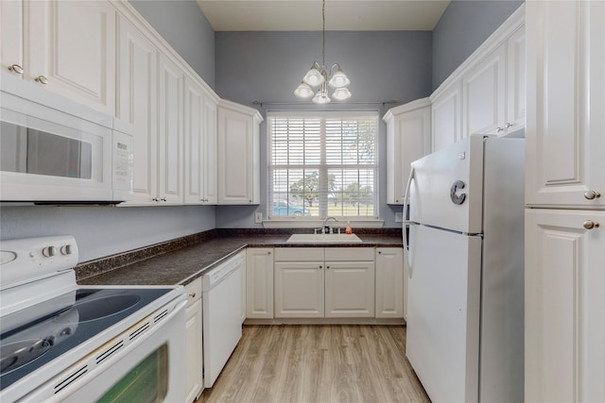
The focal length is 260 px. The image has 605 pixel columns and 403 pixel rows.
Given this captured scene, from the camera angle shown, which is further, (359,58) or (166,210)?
(359,58)

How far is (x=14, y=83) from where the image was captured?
0.75 meters

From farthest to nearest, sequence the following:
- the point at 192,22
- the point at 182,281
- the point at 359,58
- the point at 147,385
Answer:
the point at 359,58, the point at 192,22, the point at 182,281, the point at 147,385

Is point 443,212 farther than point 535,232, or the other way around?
point 443,212

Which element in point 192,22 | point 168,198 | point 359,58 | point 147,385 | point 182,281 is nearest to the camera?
point 147,385

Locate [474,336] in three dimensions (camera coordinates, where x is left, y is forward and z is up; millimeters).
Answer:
(-823, 1258, -649)

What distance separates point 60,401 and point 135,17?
5.72ft

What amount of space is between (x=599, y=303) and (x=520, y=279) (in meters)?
0.55

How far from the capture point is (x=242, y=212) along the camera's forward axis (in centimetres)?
318

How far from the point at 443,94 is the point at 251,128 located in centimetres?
195

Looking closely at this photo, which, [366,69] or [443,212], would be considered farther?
[366,69]

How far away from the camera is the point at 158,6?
2.04m

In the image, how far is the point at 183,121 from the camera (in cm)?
207

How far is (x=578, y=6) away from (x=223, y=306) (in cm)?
223

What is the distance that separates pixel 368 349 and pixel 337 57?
313 cm

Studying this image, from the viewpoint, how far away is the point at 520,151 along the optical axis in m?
1.27

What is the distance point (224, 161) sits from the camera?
2807mm

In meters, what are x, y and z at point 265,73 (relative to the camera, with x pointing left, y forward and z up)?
(0.45, 3.17, 1.55)

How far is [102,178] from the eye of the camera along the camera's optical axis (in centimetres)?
105

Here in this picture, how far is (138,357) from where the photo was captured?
91 centimetres

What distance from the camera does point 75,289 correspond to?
1184mm

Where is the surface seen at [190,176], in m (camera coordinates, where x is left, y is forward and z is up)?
(0.93, 2.17, 0.20)

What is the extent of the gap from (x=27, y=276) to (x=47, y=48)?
86cm
